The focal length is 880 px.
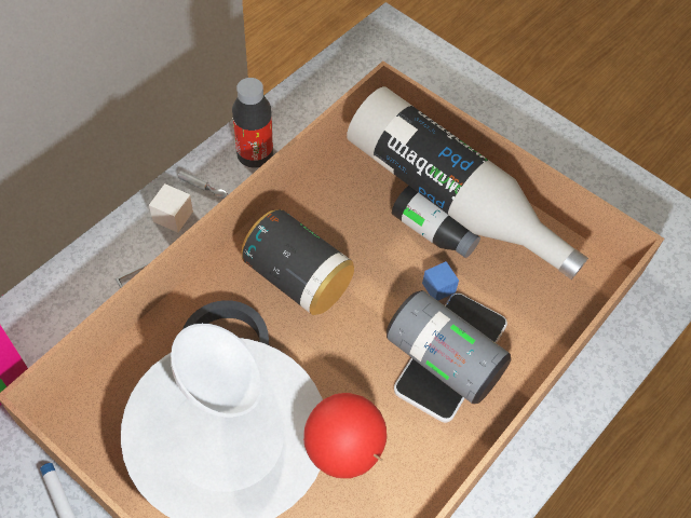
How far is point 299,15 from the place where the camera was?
237.0 centimetres

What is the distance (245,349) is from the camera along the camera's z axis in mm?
922

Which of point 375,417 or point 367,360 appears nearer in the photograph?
point 375,417

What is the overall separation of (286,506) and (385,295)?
282 millimetres

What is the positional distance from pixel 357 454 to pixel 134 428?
8.94 inches

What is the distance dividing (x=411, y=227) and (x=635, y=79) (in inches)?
58.36

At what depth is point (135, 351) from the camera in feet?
3.161

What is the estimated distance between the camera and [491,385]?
93.0 centimetres

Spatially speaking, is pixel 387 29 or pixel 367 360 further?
pixel 387 29

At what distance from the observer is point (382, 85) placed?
1132mm

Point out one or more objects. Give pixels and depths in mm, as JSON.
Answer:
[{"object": "cube", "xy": [441, 281], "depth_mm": 993}, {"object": "can", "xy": [448, 346], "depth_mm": 911}, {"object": "bottle", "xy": [433, 222], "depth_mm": 1019}, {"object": "bowl", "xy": [216, 370], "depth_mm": 909}]

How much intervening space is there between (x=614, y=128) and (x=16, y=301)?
1.637 metres

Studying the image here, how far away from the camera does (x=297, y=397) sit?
2.980ft

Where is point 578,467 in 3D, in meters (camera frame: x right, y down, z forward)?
(0.456, 0.410, 1.741)

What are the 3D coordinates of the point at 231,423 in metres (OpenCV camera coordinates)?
(-0.116, 0.167, 0.895)

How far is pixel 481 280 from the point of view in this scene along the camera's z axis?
1.029m

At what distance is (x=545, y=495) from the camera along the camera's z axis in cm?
90.1

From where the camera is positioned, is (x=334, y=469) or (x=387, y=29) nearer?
(x=334, y=469)
